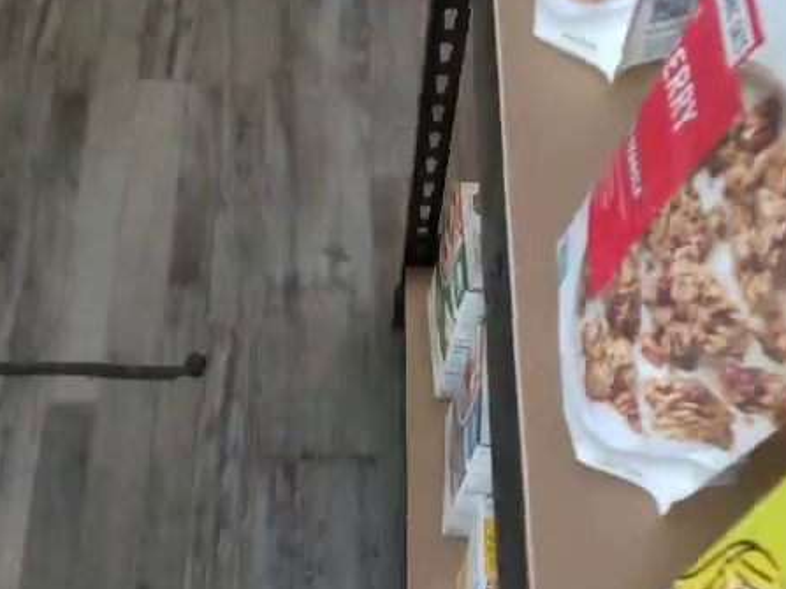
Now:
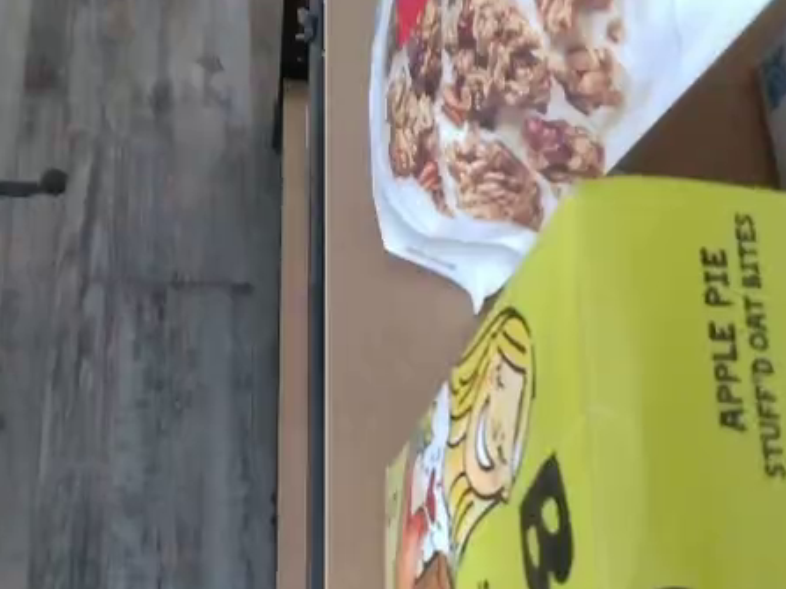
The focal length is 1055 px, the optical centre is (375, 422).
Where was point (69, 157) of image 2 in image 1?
[209, 344]
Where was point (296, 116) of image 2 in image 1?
[416, 300]
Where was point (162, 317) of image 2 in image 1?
[294, 489]
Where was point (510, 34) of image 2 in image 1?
[710, 299]
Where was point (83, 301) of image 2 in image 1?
[221, 476]
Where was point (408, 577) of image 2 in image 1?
out of view
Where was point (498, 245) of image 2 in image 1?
[686, 459]
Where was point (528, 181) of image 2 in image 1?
[721, 411]
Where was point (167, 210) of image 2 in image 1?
[298, 389]
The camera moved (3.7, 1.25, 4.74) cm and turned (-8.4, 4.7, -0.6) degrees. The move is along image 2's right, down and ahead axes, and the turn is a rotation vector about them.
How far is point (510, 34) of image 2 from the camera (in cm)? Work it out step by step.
Same point in image 1: (710, 299)
Lens distortion: small
With the camera's turn undone = (710, 299) rotated by (8.4, -4.7, 0.6) degrees = (627, 146)
Shift in x = 627 − 510 = 117 px
Pixels from centre = 627 − 375 = 252 px
Depth = (focal length × move right − pixels from centre × move ahead) / shift = (1055 × 3.7 − 252 × 4.74) / 117 = (3903.5 − 1194.48) / 117 = 2709.02 / 117 = 23.2 cm
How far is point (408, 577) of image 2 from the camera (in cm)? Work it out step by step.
Same point in image 1: out of view, so can't triangulate
Depth by eye ≈ 24.5 cm
